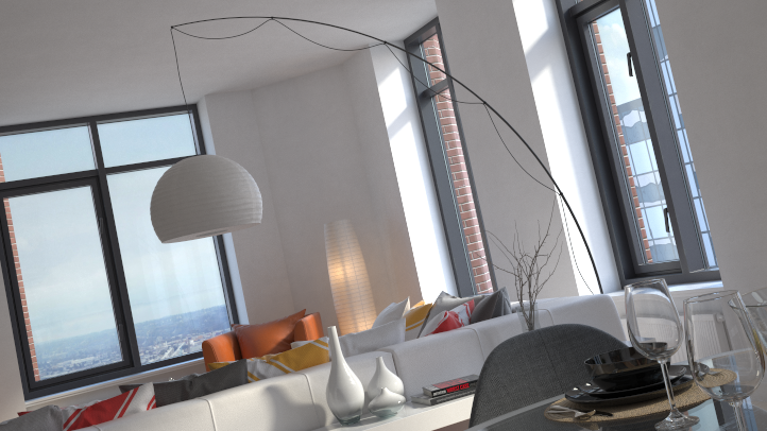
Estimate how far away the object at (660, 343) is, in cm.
145.8
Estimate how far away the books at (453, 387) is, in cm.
397.3
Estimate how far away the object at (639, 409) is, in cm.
172.8
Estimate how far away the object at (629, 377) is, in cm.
174.1
